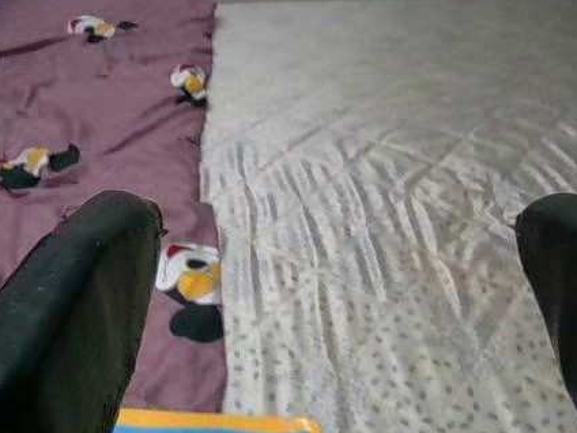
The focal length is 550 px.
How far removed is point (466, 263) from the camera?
0.604 meters

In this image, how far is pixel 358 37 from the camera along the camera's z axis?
1.128 meters

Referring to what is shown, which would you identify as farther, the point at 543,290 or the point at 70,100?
the point at 70,100

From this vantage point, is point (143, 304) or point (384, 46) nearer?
point (143, 304)

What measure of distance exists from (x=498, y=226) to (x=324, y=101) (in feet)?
1.228

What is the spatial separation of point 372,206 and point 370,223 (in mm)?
34

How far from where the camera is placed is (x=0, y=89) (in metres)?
0.886

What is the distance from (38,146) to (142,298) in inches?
28.81

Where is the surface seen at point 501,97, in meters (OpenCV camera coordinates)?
(0.358, -0.200, 0.913)

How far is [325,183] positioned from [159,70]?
1.245 feet

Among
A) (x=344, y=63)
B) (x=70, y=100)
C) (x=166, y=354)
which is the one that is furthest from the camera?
(x=344, y=63)

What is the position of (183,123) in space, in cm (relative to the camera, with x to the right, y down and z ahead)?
(-15.5, -13.8, 81.3)

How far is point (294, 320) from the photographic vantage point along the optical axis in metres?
0.547

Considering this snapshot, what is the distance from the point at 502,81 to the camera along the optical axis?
0.966m

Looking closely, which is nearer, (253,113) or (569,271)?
(569,271)

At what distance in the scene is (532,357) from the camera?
0.509 m

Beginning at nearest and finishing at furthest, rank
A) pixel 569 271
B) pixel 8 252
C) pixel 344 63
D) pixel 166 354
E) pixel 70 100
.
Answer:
1. pixel 569 271
2. pixel 166 354
3. pixel 8 252
4. pixel 70 100
5. pixel 344 63

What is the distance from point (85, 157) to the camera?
2.384 ft

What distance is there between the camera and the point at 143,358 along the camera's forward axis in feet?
1.598

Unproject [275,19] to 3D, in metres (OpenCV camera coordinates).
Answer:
(-0.029, -0.441, 1.216)

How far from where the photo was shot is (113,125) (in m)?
0.792

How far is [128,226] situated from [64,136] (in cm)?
74.6

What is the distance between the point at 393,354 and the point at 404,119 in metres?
0.447
